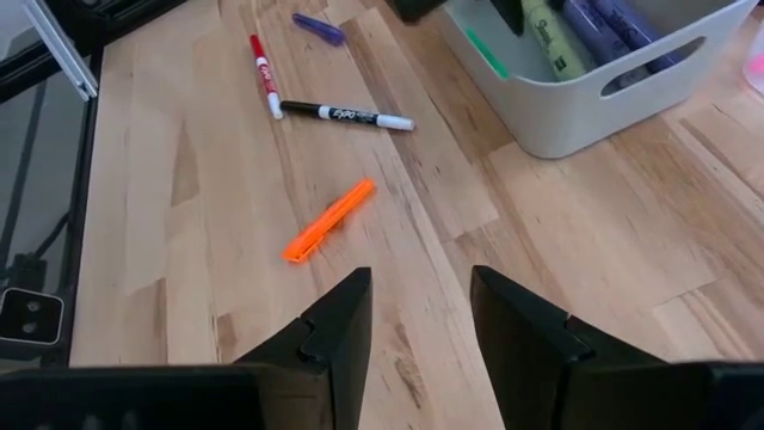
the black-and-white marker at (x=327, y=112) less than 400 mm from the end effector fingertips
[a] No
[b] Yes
[b] Yes
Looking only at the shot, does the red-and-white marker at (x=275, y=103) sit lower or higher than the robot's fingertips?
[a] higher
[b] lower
[a] higher
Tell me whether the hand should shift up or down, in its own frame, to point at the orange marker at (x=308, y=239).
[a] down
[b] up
[a] down
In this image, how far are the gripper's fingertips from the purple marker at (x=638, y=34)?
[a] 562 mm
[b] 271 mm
[b] 271 mm
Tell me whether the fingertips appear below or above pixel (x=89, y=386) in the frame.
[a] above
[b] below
[a] above
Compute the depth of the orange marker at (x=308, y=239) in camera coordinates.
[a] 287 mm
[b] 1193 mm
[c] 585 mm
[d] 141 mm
[a] 287 mm
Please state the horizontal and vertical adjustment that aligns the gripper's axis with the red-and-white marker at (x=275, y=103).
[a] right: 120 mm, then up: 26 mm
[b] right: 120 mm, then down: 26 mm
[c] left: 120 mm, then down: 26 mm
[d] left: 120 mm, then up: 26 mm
[d] left: 120 mm, then up: 26 mm
